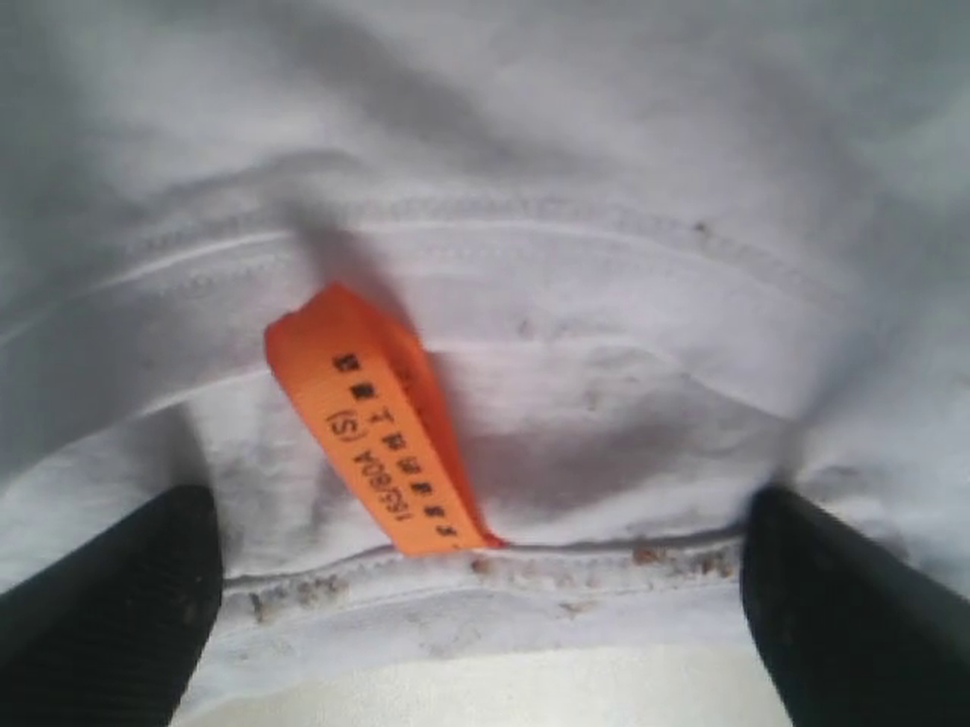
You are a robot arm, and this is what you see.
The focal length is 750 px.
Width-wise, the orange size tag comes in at 1.8 cm.
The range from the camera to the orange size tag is 9.7 cm.
